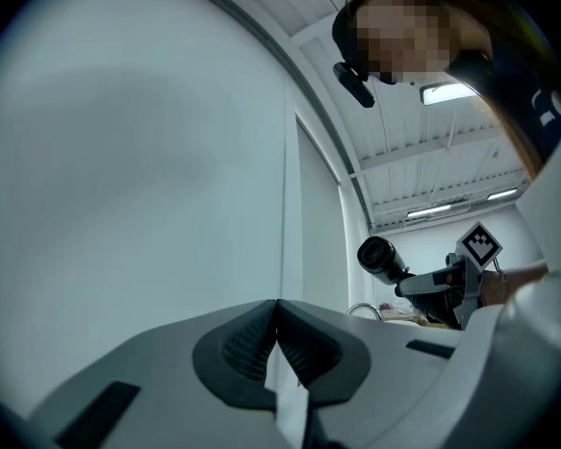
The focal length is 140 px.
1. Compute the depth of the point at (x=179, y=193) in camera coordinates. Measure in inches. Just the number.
6.7
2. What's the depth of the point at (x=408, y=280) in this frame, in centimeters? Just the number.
19.0
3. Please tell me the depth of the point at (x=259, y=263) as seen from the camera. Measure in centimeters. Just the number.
26.3
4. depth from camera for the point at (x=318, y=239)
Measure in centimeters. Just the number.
107.7
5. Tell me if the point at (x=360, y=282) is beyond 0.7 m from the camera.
yep
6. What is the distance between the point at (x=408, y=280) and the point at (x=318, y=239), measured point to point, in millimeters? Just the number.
890
